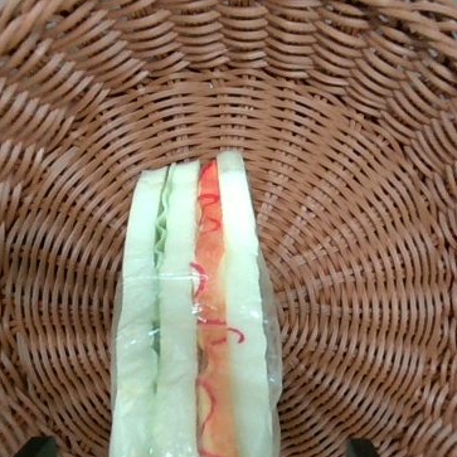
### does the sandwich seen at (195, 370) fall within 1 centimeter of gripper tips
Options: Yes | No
No

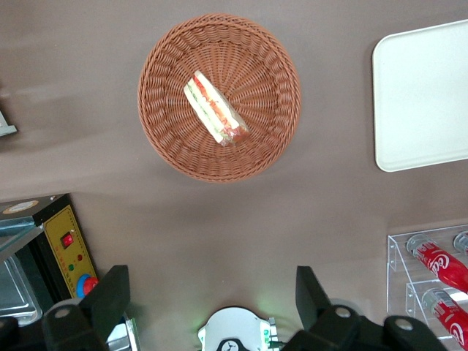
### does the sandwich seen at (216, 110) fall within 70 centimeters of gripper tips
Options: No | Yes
Yes

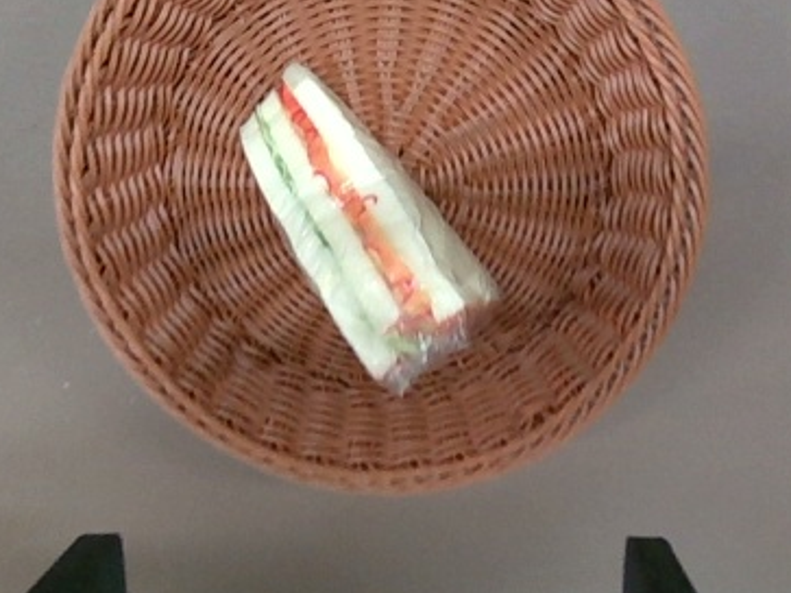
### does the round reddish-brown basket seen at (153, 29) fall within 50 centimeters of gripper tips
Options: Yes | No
Yes

